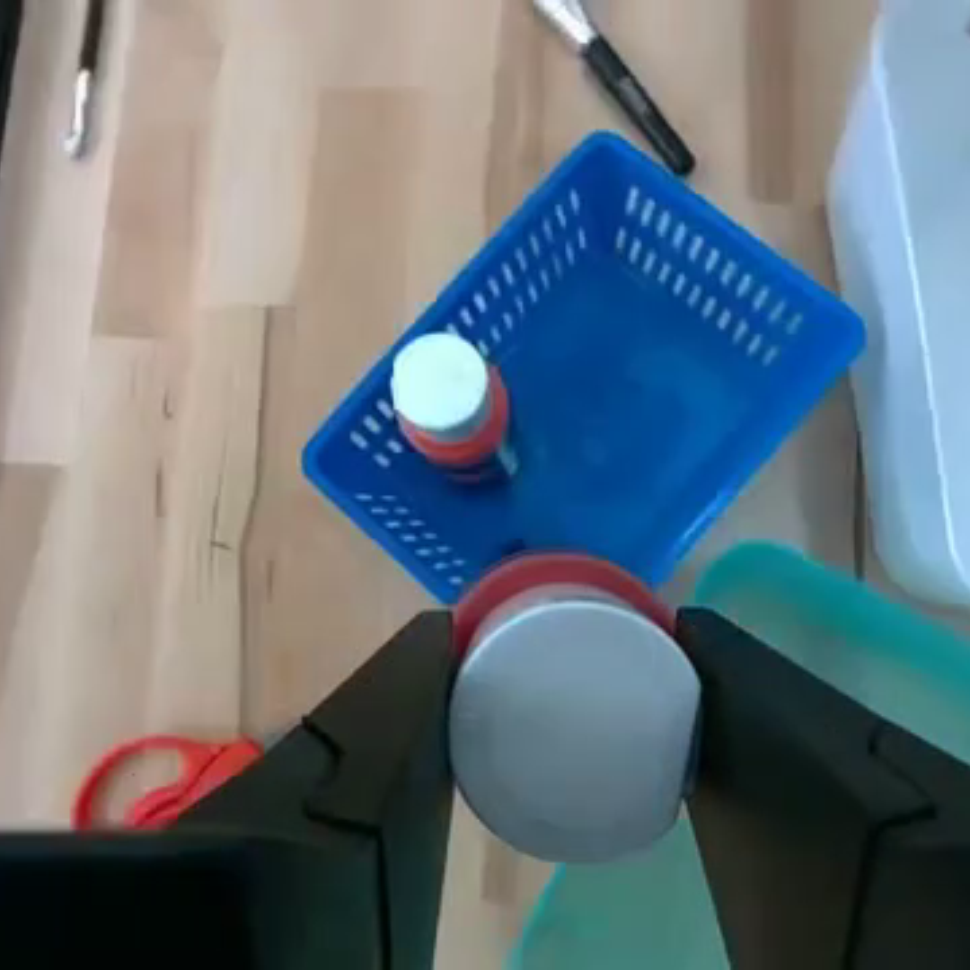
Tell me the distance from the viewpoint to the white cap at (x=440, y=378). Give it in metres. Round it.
The estimated depth of the white cap at (x=440, y=378) from the camera is 0.24 m.

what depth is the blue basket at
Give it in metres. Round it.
The distance between the lens and the blue basket is 0.33 m.

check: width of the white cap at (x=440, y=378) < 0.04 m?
yes

